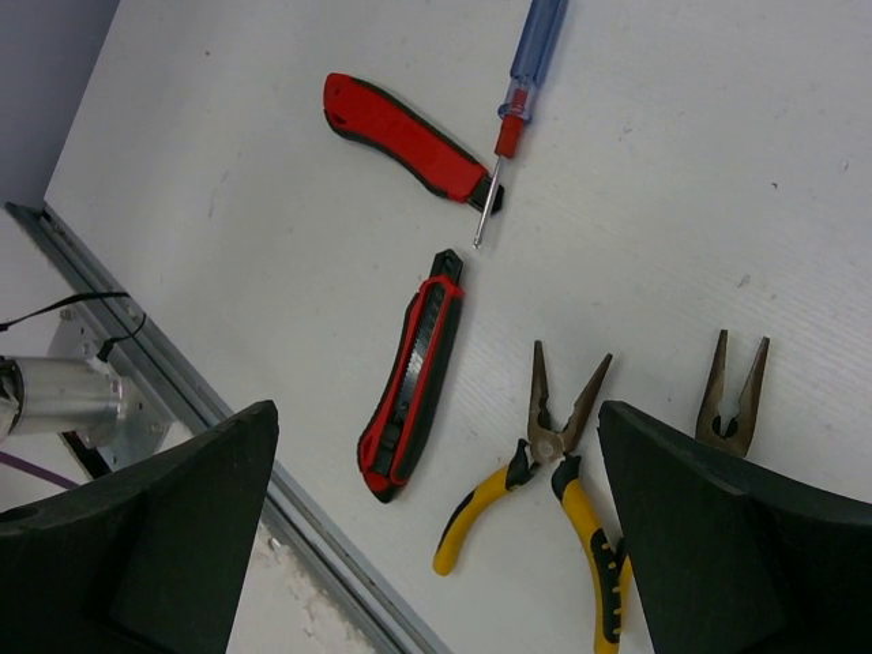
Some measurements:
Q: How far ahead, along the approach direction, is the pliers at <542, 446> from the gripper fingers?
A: ~2.5 in.
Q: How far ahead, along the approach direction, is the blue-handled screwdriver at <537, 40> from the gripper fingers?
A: ~9.6 in.
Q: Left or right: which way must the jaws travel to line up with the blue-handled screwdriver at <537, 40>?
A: Right.
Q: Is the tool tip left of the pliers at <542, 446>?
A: Yes.
